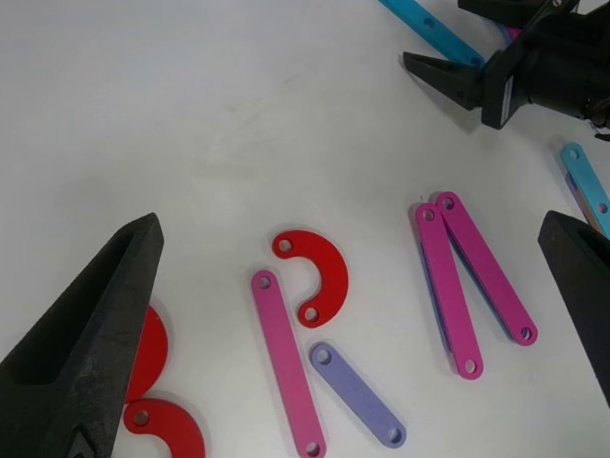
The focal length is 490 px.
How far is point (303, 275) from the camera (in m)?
0.34
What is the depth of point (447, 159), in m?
0.39
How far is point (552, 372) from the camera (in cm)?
36.9
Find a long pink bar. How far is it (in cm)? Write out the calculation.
Pixel: (484, 267)
Endpoints: (441, 194), (531, 345)
Apparent span = sqrt((531 - 441)^2 + (345 - 194)^2) = 176 px
True span: about 13.0 cm
Depth = focal length * true span / apparent span = 490 * 13.0 / 176 = 36.2 cm
